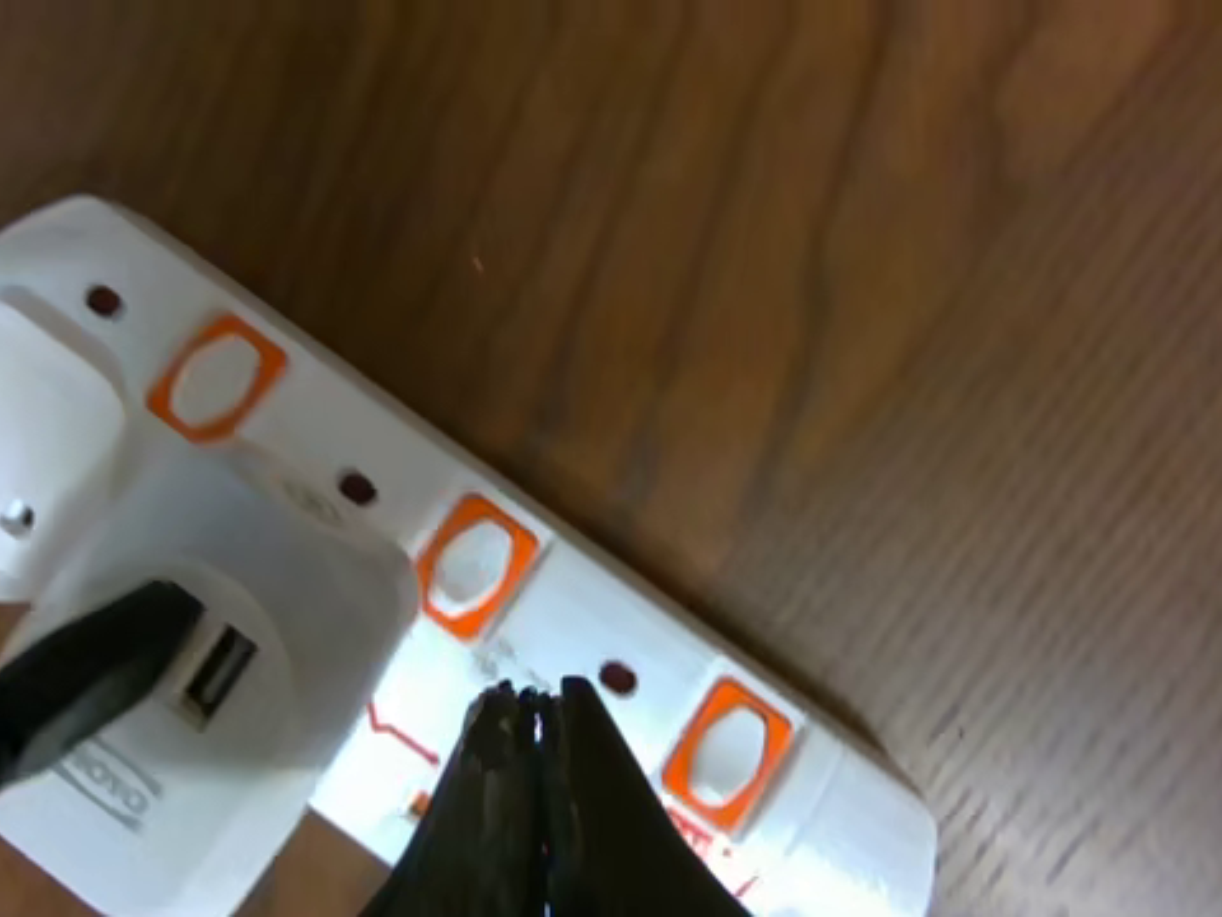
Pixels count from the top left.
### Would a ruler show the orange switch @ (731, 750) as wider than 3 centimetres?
no

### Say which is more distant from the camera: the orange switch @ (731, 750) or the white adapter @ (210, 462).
the orange switch

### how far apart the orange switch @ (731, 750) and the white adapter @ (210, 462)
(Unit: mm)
97 millimetres

